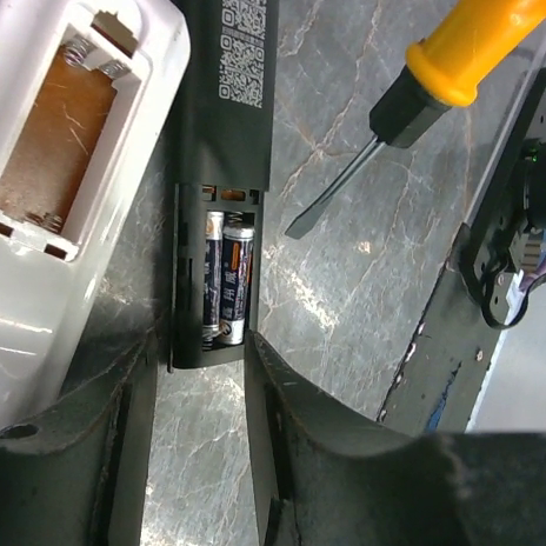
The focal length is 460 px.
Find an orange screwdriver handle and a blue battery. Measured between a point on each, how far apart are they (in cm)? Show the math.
Orange screwdriver handle: at (481, 30), depth ≈ 9.1 cm
Blue battery: at (238, 234), depth ≈ 15.3 cm
Offset across the image ≈ 5.6 cm
Depth offset = 15.3 - 9.1 = 6.2 cm
Distance = sqrt(offset across the image^2 + depth offset^2) = sqrt(5.6^2 + 6.2^2) = 8.4 cm
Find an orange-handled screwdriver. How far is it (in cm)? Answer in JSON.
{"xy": [447, 65], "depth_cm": 9.6}
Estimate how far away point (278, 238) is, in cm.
18.8
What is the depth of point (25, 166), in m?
0.11
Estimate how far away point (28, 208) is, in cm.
11.0
